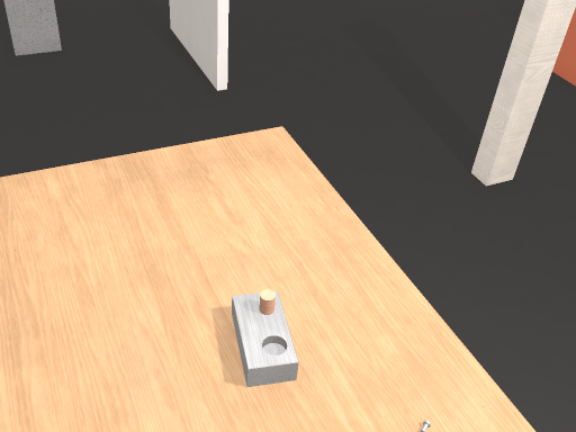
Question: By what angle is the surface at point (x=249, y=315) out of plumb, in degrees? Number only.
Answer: 90

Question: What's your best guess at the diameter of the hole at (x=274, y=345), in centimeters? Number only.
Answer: 1.9

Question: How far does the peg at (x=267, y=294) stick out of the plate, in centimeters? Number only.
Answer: 1.7

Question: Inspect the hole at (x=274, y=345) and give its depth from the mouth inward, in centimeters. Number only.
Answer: 0.9

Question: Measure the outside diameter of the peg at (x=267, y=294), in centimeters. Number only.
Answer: 1.2

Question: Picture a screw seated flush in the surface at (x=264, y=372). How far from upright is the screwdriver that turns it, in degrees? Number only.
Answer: 89

